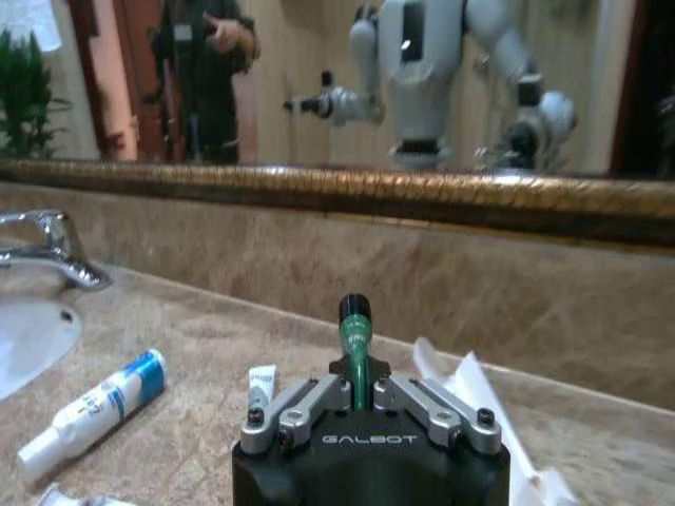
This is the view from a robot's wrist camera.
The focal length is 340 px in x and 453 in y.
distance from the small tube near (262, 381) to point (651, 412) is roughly 41.8 cm
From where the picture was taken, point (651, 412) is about 35.3 cm away.
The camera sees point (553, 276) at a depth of 37.1 cm.
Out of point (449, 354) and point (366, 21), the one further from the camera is point (366, 21).
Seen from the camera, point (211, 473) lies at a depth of 32.6 cm.
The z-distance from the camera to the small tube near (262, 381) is 40.3 cm.
